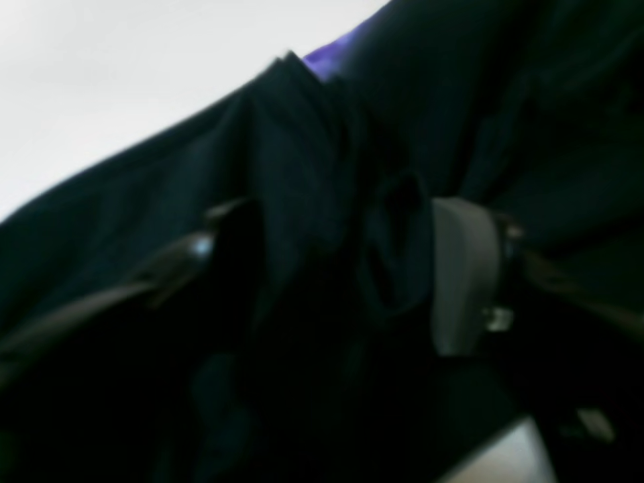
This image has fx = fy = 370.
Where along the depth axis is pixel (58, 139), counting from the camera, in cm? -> I'd say 23.1 cm.
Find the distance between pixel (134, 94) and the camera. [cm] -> About 23.4 cm from the camera.
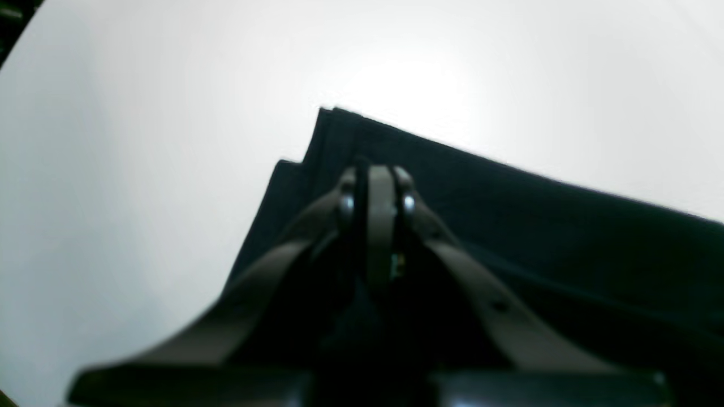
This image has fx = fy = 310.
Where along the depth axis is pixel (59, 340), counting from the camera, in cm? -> I'd say 16.2 cm.
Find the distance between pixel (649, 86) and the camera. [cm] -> About 20.3 cm from the camera.
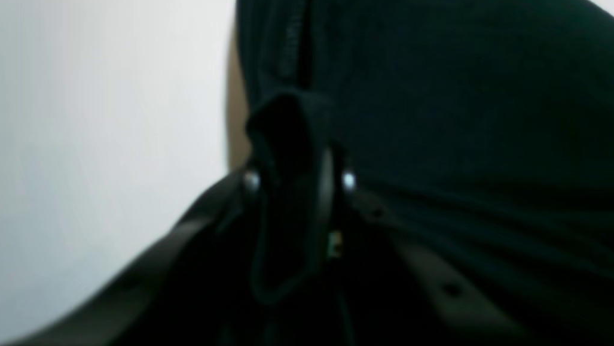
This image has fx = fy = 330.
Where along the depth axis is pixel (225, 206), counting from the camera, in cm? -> I'd say 9.0 cm.
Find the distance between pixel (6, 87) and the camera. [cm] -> About 11.3 cm from the camera.
